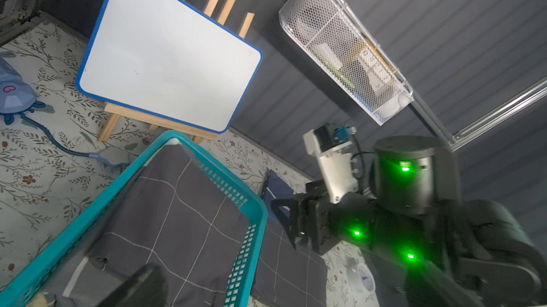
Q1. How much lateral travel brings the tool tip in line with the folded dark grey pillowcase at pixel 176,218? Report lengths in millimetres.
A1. Left 168 millimetres

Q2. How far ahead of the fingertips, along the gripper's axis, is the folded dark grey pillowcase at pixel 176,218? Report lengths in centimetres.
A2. Around 23.8 centimetres

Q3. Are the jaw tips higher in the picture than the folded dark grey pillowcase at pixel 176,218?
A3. No

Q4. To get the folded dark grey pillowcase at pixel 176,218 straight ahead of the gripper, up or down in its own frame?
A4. Down

